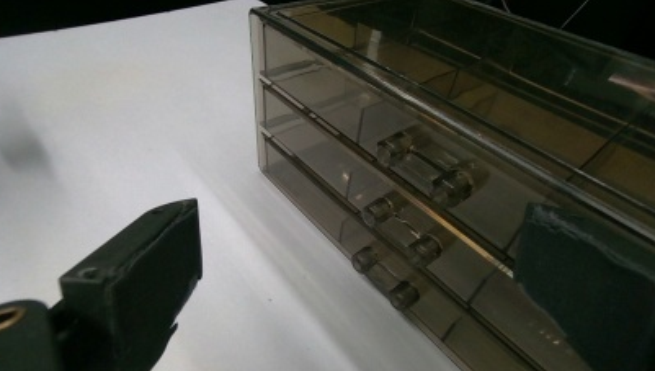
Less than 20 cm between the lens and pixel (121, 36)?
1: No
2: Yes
1
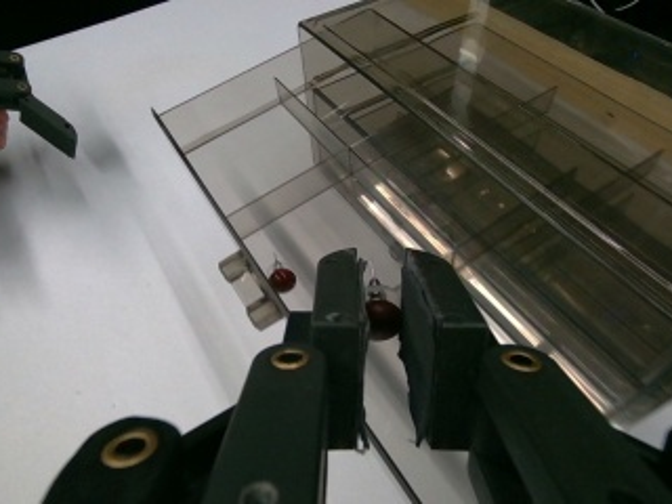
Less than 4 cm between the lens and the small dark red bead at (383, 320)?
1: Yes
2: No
2
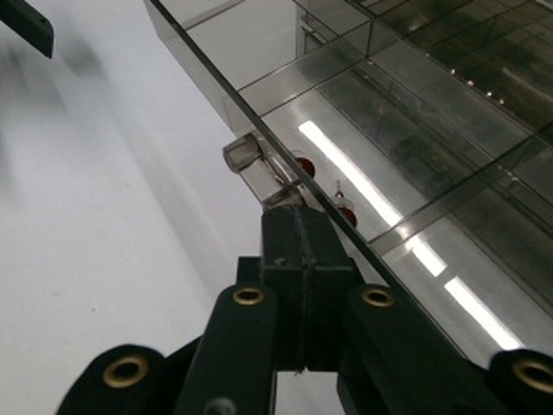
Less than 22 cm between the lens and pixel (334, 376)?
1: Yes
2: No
1
